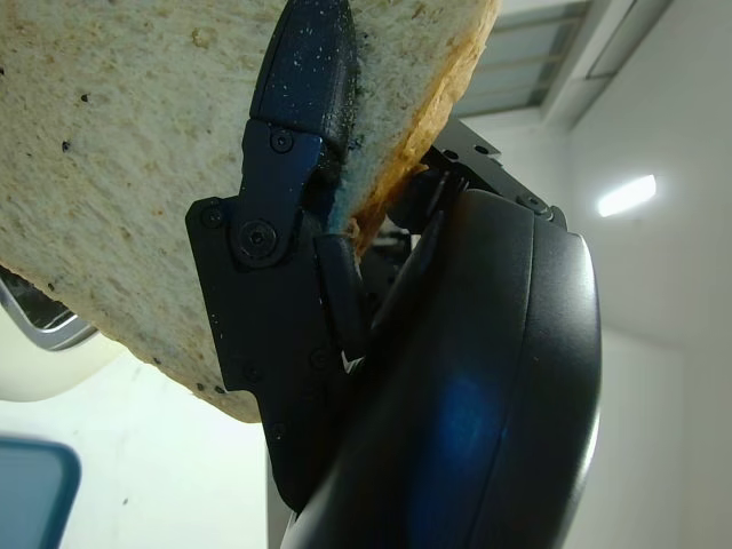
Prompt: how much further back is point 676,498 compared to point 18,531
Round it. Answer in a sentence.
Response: The depth gap between point 18,531 and the farther point 676,498 is 237 cm.

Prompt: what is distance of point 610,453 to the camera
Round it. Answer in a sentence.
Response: The distance from the camera to point 610,453 comes out to 287 cm.

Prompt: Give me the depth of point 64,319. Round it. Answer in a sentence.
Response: From where the picture was taken, point 64,319 is about 14 cm away.

